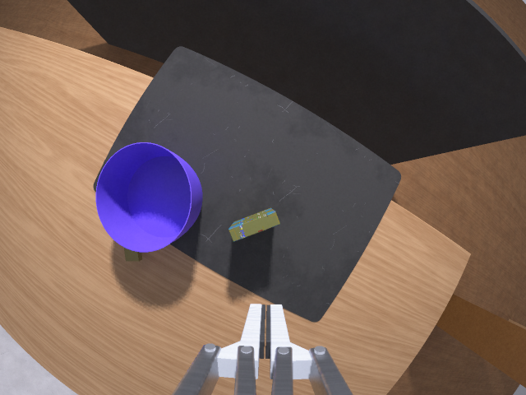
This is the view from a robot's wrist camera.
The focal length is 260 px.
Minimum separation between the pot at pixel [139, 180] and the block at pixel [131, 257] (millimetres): 31
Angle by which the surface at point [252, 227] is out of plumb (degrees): 90
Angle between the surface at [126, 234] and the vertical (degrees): 2
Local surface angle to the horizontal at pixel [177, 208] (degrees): 0
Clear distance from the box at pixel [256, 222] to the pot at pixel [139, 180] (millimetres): 59
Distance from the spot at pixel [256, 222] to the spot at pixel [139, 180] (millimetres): 254
